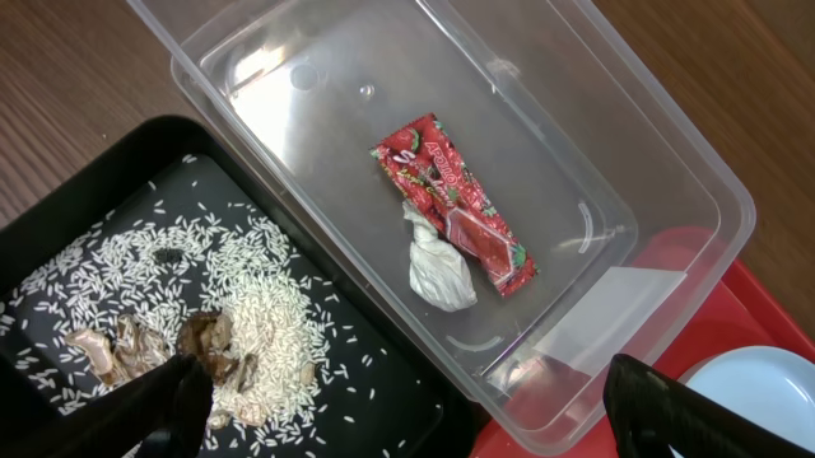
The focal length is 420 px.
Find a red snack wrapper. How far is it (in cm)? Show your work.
Pixel: (417, 154)
Edge pixels: (399, 130), (519, 286)
Size in pixels = √((519 − 399)² + (286 − 130)²) = 197 px
True size ≈ 13.4 cm
Depth = focal length × true size ÷ size in pixels = 420 × 13.4 ÷ 197 = 28.6 cm
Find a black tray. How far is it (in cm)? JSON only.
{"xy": [434, 425], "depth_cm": 27.7}
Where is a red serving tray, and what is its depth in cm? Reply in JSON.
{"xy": [740, 319], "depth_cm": 32.9}
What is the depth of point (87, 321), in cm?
24.8
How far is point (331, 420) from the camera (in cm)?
26.6
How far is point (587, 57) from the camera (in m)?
0.24
